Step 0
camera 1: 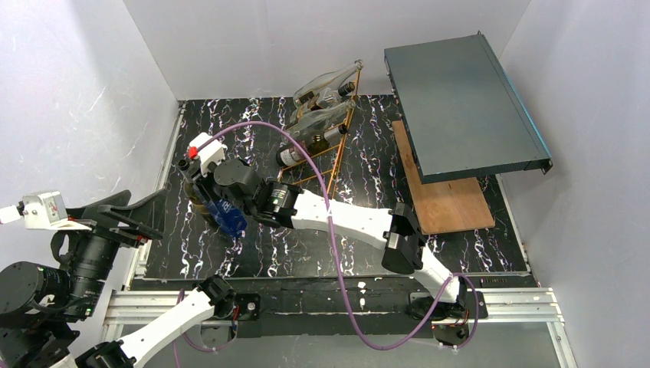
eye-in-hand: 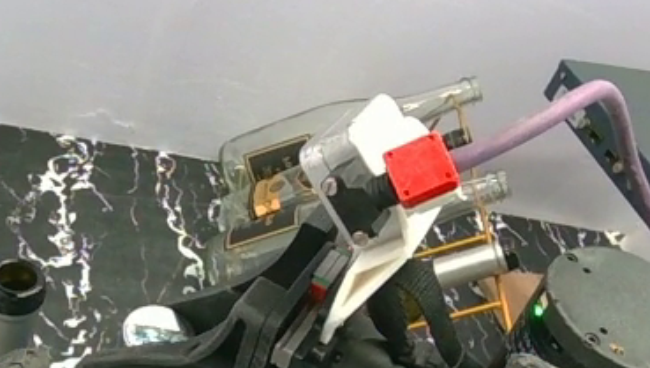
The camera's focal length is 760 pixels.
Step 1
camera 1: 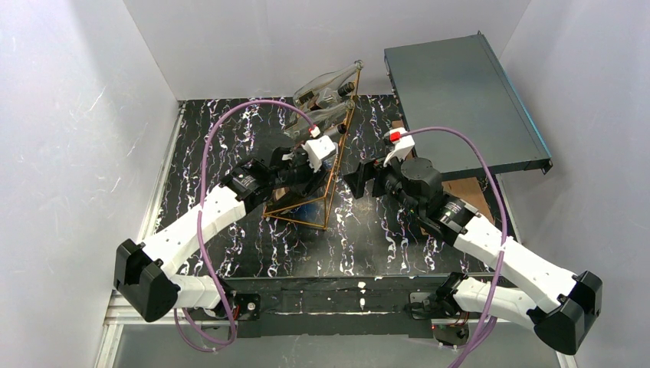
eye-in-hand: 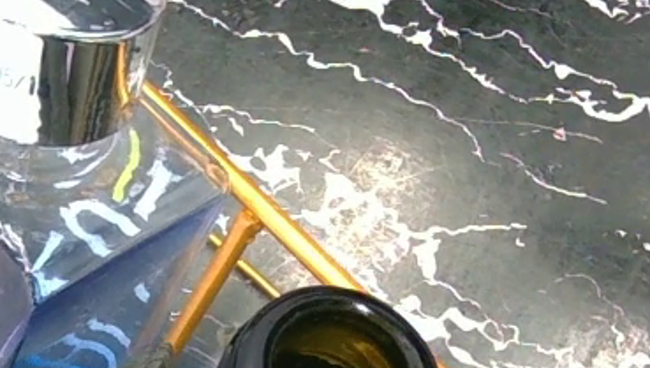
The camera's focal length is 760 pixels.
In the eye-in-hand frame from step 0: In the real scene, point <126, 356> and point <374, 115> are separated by 5.8 inches, point to point.
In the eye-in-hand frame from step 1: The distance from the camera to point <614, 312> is 13.7 inches.
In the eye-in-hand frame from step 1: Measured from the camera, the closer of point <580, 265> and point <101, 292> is point <101, 292>.
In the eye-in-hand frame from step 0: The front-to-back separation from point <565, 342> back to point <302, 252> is 3.2 inches.
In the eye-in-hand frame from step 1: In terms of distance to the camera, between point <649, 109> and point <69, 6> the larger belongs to point <649, 109>.
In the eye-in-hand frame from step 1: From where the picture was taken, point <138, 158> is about 5.6 inches away.
